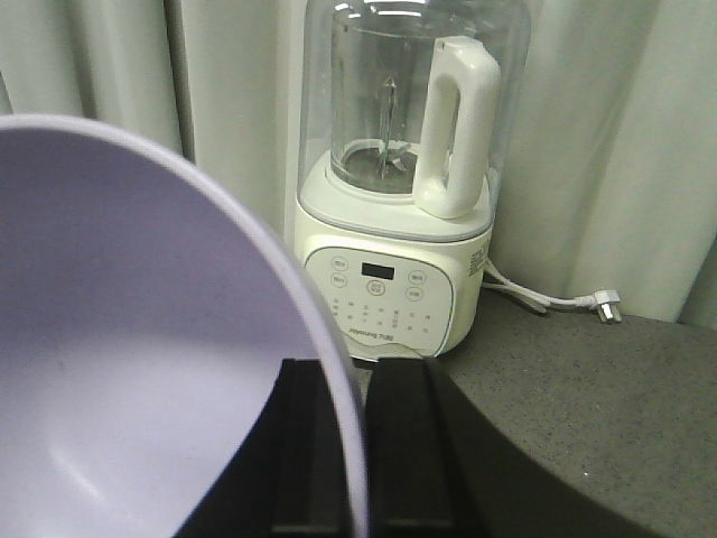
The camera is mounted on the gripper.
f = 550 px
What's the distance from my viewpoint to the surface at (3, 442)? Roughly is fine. Roughly 0.16 meters.
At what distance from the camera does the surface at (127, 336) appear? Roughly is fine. Roughly 0.17 meters.
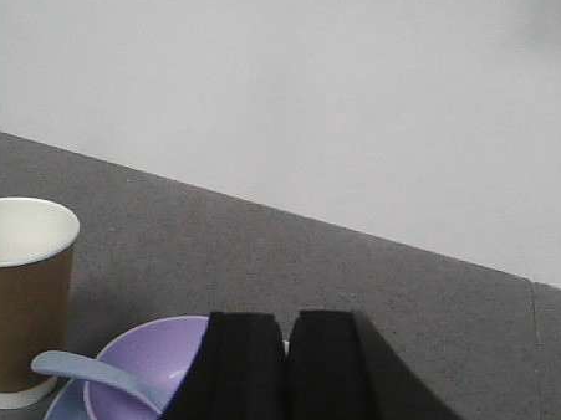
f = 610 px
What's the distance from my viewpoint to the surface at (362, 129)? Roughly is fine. Roughly 0.70 meters.
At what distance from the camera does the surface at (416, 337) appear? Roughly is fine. Roughly 0.57 meters.
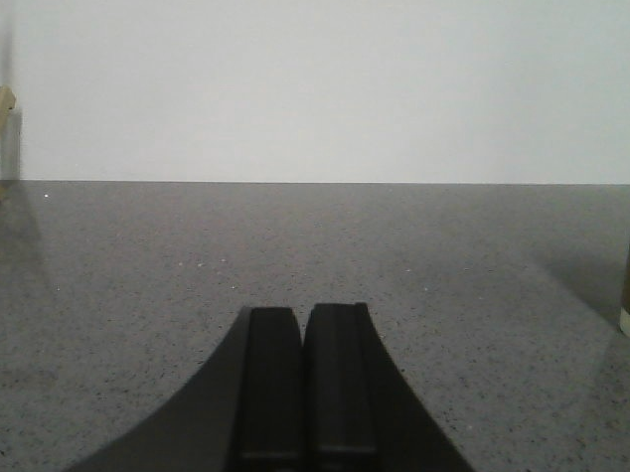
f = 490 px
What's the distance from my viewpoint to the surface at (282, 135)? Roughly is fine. Roughly 0.66 meters.
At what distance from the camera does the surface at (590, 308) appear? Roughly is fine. Roughly 0.39 meters.
